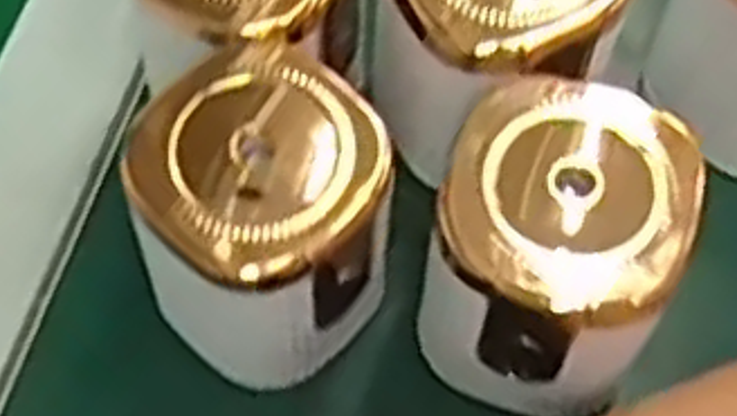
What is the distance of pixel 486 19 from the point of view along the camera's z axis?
308mm

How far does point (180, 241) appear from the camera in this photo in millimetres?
286

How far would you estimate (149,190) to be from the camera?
288 millimetres

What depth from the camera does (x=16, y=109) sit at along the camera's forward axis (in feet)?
1.208

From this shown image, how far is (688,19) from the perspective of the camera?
0.349m

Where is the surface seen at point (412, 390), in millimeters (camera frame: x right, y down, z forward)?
(11, 47, 345)

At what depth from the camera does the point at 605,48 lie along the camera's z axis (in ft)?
1.046

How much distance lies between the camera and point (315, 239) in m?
0.282

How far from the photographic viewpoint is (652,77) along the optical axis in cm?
37.4

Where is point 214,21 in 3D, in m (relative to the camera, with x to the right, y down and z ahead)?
(-0.036, -0.044, 0.310)

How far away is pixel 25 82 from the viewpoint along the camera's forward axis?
1.218ft
